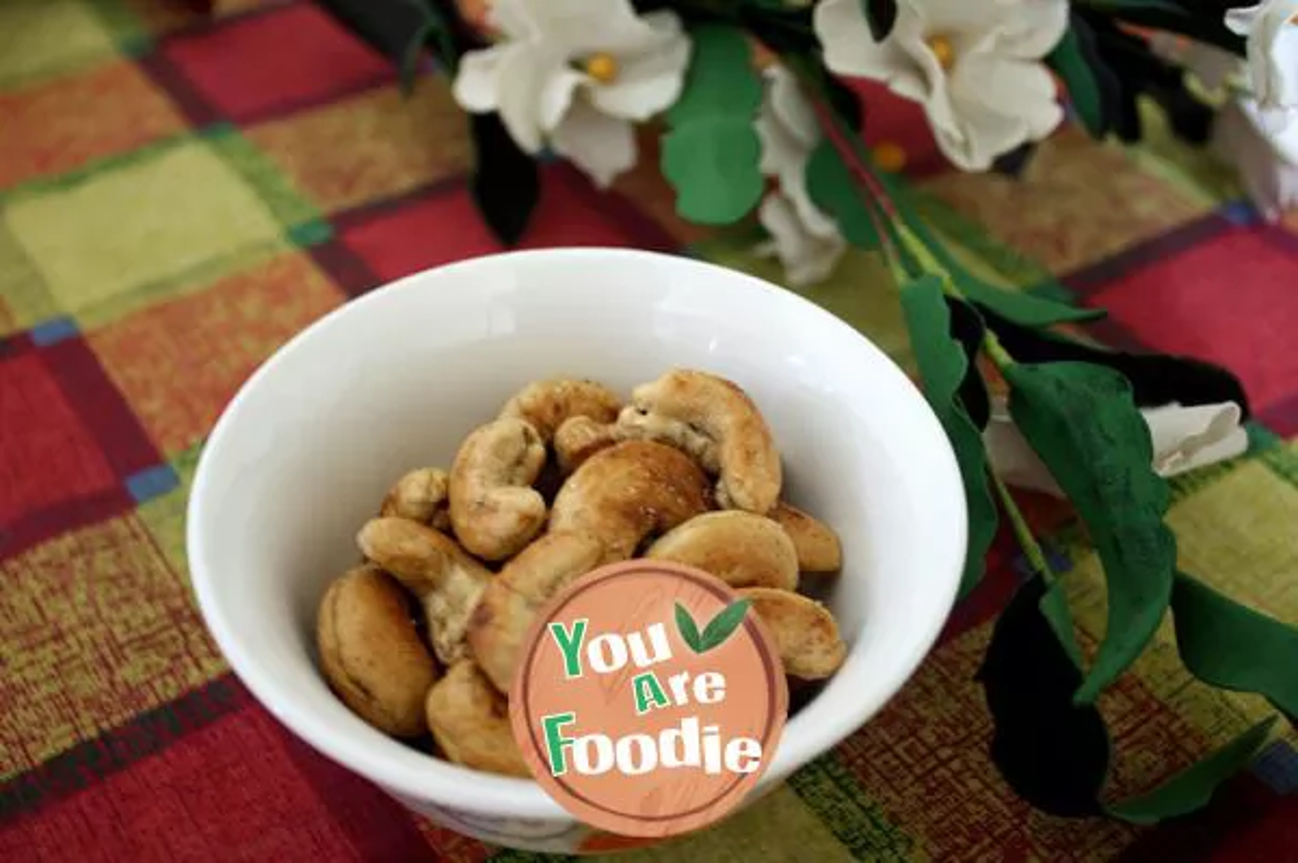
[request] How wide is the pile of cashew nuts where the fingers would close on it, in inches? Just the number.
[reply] 3.0
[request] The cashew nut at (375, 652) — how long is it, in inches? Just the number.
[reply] 1.0
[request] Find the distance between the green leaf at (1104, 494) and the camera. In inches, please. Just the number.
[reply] 13.3
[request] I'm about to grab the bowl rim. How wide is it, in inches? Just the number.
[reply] 4.1
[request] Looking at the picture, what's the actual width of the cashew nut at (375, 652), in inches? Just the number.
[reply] 0.6
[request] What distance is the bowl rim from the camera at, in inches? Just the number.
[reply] 11.3
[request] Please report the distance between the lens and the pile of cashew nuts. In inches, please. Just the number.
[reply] 12.3
